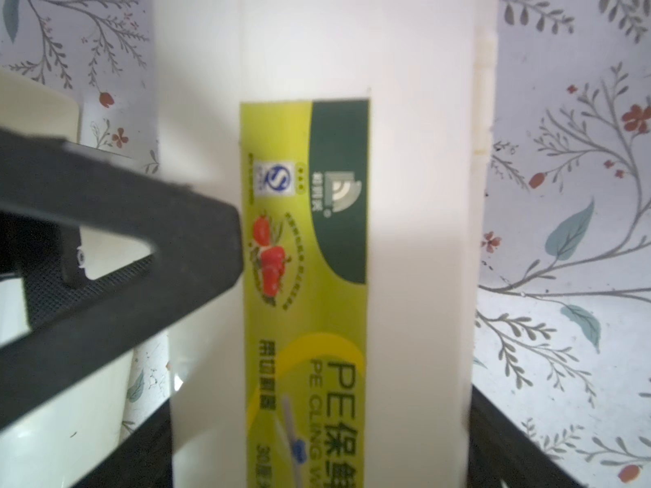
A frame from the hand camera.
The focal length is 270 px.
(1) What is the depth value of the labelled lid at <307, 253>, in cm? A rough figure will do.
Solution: 7 centimeters.
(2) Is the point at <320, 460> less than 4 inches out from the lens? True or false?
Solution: True.
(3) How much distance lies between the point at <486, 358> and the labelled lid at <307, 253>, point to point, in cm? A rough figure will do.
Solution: 14 centimeters.
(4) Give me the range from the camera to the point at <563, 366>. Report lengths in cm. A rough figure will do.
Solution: 15 centimeters.
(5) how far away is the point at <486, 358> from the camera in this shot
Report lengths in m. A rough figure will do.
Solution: 0.15 meters.
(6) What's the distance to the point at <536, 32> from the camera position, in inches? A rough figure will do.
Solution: 5 inches.
